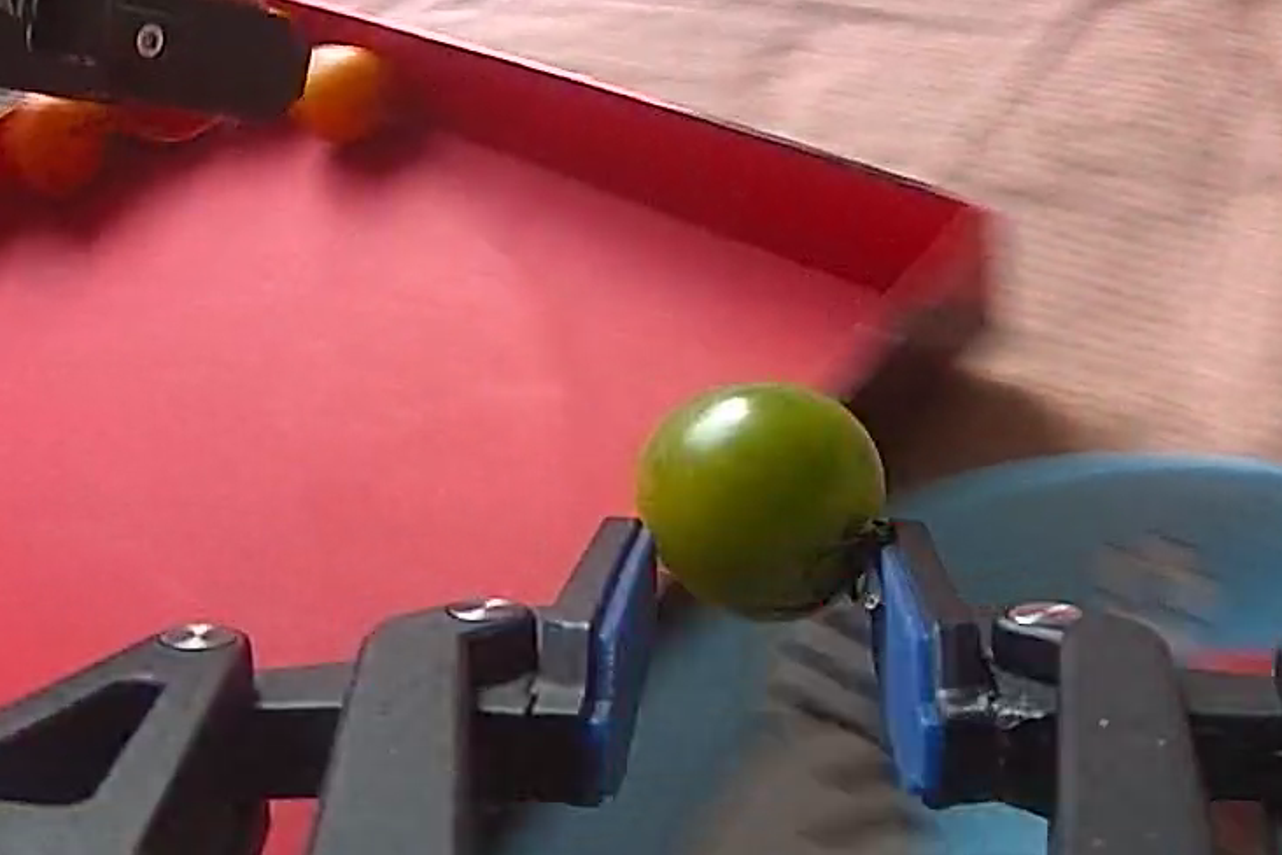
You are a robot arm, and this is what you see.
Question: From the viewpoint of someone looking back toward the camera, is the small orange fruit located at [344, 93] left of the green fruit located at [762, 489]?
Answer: No.

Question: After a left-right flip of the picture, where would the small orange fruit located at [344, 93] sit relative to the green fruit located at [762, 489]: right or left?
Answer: Right.

